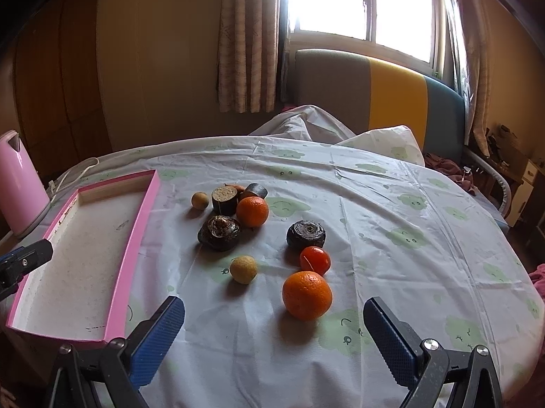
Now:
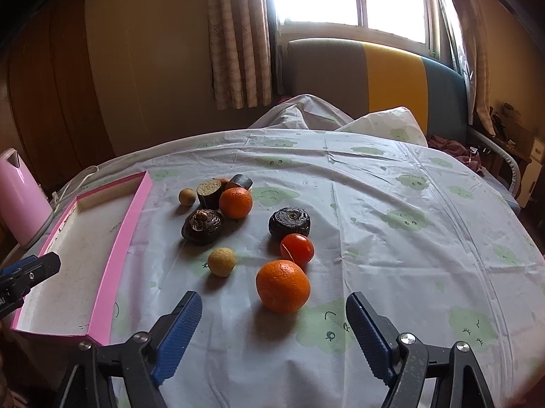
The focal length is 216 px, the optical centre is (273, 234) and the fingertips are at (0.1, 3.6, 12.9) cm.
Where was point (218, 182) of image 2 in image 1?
[233, 189]
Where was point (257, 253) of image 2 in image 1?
[275, 262]
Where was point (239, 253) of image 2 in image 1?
[258, 262]
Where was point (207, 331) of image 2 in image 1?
[232, 336]
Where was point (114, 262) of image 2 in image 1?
[128, 263]
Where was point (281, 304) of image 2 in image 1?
[308, 312]
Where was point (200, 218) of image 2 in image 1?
[219, 224]
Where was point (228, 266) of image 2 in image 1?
[252, 274]
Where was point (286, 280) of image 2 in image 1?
[315, 290]
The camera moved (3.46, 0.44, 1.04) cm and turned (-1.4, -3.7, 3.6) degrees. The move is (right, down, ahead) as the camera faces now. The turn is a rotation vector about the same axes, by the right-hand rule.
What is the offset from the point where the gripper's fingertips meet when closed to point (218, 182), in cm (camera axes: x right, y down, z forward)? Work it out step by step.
Same point in image 1: (233, 189)
Lens distortion: too large to triangulate
Estimated depth: about 27.3 cm
Right of the camera: about -7.3 cm
Down from the camera: about -6.9 cm
Offset = (right, down, depth) - fingertips = (-7.3, -6.9, 27.3) - (0.1, 3.6, 12.9) = (-7.4, -10.5, 14.4) cm
Between the fingers? no
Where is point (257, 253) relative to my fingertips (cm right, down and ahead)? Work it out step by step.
Same point in image 1: (275, 262)
Lens distortion: small
Corrected for the turn = (275, 262) rotated by (1.4, 3.7, -3.6) degrees = (291, 256)
Parallax in x = 291 - 257 = 34 px
Pixels from centre = 291 - 273 = 18 px
Depth = (focal length * move right - pixels from centre * move ahead) / parallax = (216 * 3.46 - 18 * 1.04) / 34 = (747.36 - 18.72) / 34 = 728.64 / 34 = 21.4 cm
Right of the camera = (x - centre x) * depth / focal length = (257 - 273) * 21.4 / 216 = -1.6 cm
Down from the camera = (y - centre y) * depth / focal length = (253 - 234) * 21.4 / 216 = 1.9 cm
Offset = (right, down, depth) - fingertips = (-1.6, 1.9, 21.4) - (0.1, 3.6, 12.9) = (-1.7, -1.7, 8.5) cm
Between the fingers? no
